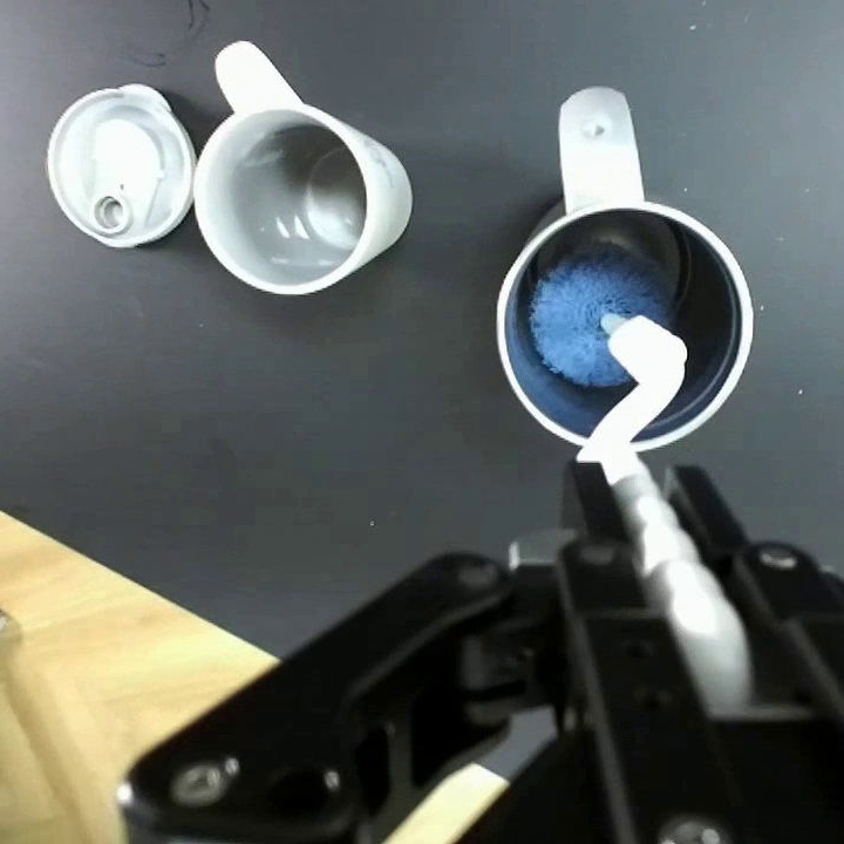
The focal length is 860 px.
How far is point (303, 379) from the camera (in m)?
0.550
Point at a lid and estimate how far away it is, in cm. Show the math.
Location: (118, 142)
Opposite edges: (79, 99), (164, 235)
Size in the image = √((164 − 79)² + (235 − 99)²) = 160 px
Actual size ≈ 9.1 cm
Distance from the camera = focal length × actual size / size in the image = 860 × 9.1 / 160 = 48.9 cm
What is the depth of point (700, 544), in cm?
14.1
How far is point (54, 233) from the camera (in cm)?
54.1
